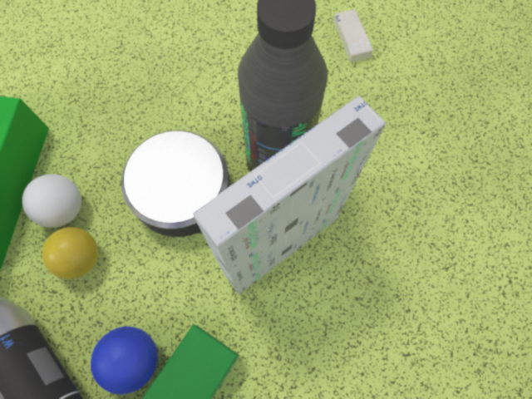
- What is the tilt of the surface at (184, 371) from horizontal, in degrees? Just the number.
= 0
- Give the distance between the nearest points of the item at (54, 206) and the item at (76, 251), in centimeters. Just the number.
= 0.6
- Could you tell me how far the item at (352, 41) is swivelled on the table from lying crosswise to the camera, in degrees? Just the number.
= 74
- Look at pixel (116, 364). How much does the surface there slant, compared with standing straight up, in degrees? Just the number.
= 81
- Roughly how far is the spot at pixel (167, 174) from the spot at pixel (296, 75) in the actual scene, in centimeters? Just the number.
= 14.7
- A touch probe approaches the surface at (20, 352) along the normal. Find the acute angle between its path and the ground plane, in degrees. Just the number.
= 49
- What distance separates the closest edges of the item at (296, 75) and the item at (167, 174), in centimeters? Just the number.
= 1.8
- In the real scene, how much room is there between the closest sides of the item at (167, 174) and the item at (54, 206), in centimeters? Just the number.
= 3.6
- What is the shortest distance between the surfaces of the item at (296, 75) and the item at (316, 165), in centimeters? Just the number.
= 2.6
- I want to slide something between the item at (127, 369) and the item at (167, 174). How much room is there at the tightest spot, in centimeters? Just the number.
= 7.4
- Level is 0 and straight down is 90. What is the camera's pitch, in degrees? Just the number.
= 70
